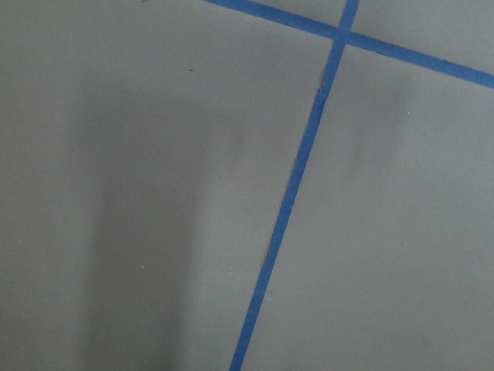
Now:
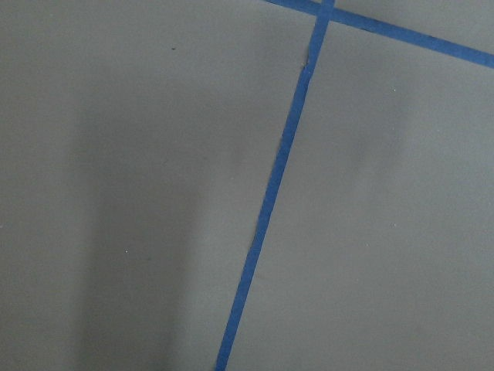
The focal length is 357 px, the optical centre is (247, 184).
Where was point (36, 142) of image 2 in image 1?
[56, 159]
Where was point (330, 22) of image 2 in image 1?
[347, 46]
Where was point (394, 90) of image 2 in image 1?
[408, 113]
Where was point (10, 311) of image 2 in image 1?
[29, 322]
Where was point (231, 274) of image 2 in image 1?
[245, 289]
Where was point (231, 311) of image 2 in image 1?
[244, 325]
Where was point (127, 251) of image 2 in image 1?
[144, 266]
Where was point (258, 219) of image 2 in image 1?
[271, 236]
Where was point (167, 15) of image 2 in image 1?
[185, 36]
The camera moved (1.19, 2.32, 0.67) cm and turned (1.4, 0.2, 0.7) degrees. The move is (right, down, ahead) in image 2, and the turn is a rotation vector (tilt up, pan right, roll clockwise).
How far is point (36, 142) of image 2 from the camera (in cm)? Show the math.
Match in image 1: (56, 159)
Lens distortion: small
Corrected for the turn = (56, 159) rotated by (-1.4, -0.2, -0.7) degrees = (54, 170)
Shift in y = 170 − 142 = 28 px
Pixels from centre = 170 − 184 = -14 px
Depth = (focal length × move down − pixels from centre × move ahead) / shift = (357 × 2.32 − (-14) × 0.67) / 28 = (828.24 − (-9.38)) / 28 = 837.62 / 28 = 29.9 cm
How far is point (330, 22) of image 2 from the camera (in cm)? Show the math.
Match in image 1: (347, 46)
Lens distortion: small
Corrected for the turn = (347, 46) rotated by (-1.4, -0.2, -0.7) degrees = (343, 55)
Shift in y = 55 − 22 = 33 px
Pixels from centre = 55 − 184 = -129 px
Depth = (focal length × move down − pixels from centre × move ahead) / shift = (357 × 2.32 − (-129) × 0.67) / 33 = (828.24 − (-86.43)) / 33 = 914.67 / 33 = 27.7 cm
